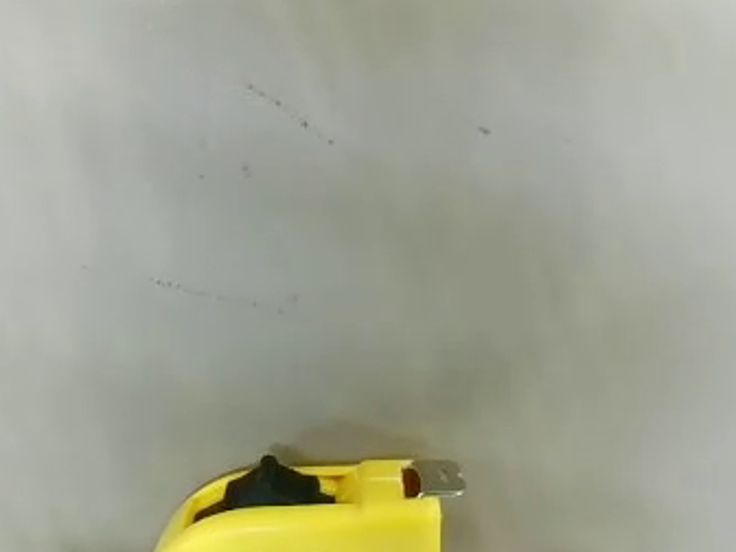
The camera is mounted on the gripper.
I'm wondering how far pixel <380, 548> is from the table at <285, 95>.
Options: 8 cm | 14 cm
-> 8 cm
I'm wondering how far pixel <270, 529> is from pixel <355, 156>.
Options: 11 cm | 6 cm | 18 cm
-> 6 cm
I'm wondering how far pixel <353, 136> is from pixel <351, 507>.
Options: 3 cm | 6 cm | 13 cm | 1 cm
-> 6 cm
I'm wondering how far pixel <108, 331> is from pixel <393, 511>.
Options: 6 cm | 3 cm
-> 6 cm
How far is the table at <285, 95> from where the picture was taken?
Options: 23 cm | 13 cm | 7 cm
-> 13 cm
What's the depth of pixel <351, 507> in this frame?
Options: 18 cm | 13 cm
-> 13 cm
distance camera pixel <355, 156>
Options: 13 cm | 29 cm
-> 13 cm
